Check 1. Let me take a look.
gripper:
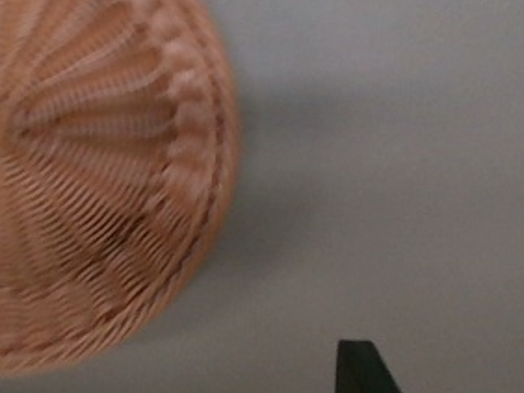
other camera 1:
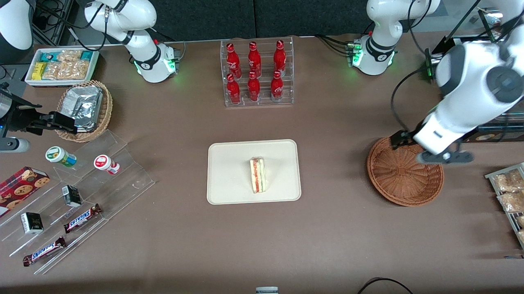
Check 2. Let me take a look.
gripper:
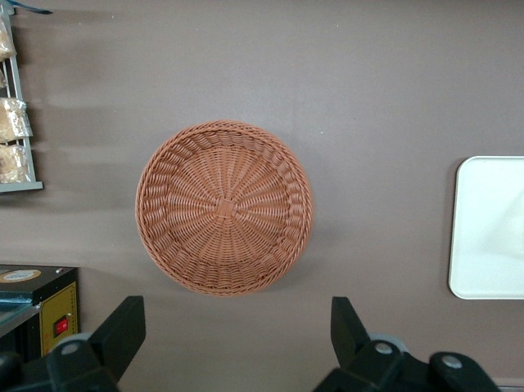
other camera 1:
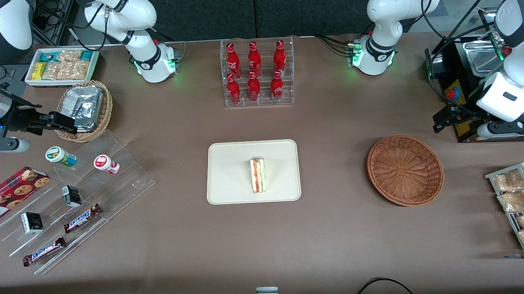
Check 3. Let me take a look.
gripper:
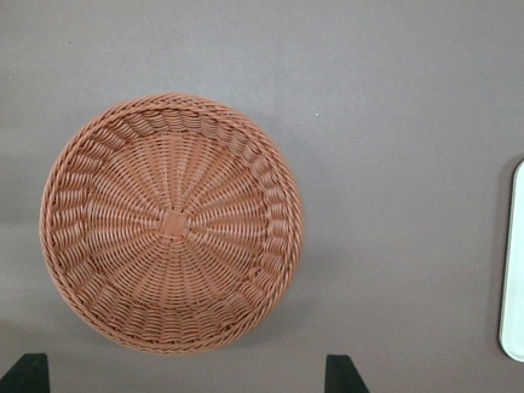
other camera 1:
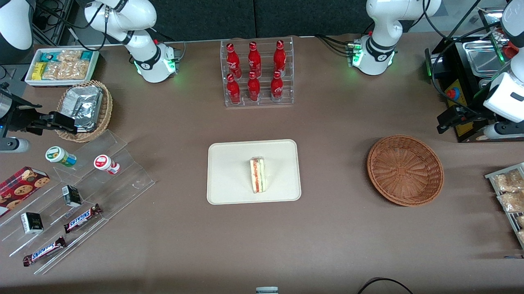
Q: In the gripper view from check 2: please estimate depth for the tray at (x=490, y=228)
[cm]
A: It's about 57.7 cm away.
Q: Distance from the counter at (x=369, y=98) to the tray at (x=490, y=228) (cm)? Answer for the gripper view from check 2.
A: It's about 32.7 cm.
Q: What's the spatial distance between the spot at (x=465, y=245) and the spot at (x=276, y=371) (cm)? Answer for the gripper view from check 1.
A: It comes to 15.4 cm.
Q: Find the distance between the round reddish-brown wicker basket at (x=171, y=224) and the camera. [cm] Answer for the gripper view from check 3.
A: I'd say 55.6 cm.
